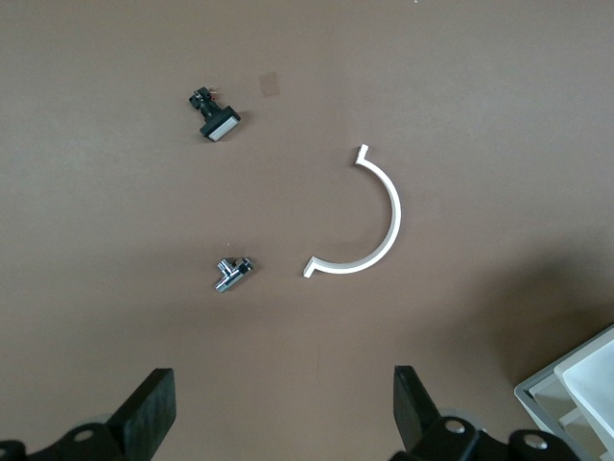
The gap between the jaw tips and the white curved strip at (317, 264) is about 34.9 centimeters.
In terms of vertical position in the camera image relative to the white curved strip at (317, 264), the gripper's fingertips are further down.
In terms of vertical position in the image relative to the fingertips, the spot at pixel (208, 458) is further down.
